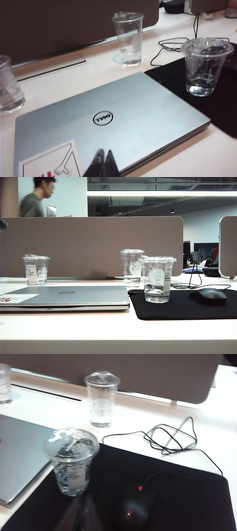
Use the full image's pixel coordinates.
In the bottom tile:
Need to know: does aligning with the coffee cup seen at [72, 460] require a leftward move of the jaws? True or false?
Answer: True
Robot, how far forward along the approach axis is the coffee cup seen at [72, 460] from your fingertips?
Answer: The coffee cup seen at [72, 460] is 179 millimetres ahead.
